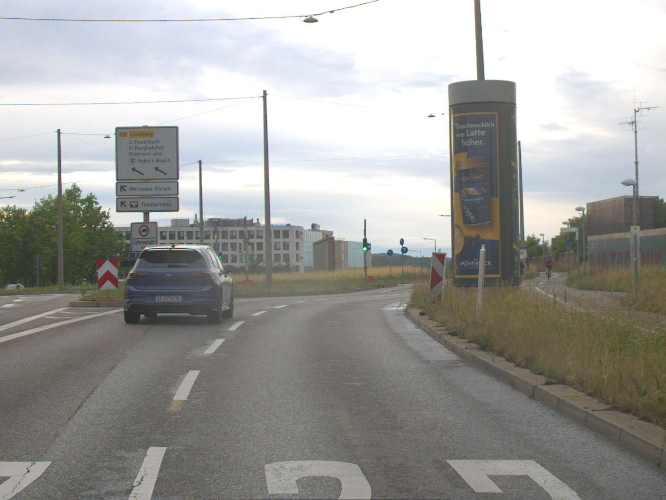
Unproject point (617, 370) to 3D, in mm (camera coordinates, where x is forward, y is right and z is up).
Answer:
(12560, 2504, -1052)

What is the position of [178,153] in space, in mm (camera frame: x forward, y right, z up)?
(47801, -5193, 3218)

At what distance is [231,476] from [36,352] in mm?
10889

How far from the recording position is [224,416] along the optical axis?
12.5m

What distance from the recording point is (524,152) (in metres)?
29.9

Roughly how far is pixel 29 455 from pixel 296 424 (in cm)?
265

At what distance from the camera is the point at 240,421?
12.1 m

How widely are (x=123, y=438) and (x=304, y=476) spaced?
7.31ft

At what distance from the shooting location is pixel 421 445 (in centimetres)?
1067

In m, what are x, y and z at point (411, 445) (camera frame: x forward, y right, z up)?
(10.64, 0.59, -1.45)

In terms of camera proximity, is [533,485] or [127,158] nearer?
[533,485]

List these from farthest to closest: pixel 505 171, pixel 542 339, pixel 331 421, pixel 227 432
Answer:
pixel 505 171 → pixel 542 339 → pixel 331 421 → pixel 227 432

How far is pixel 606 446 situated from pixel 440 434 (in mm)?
1397

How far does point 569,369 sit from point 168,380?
14.4ft

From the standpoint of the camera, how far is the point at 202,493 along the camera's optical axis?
8.59m

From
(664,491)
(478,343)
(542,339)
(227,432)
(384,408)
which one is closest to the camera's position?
(664,491)

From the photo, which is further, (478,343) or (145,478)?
(478,343)

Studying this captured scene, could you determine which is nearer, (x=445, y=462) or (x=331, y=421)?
(x=445, y=462)

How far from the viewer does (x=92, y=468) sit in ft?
31.2

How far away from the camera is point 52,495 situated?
8478 millimetres

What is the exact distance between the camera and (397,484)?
8977 mm

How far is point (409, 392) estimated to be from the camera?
14519 millimetres

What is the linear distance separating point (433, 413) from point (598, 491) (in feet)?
13.2
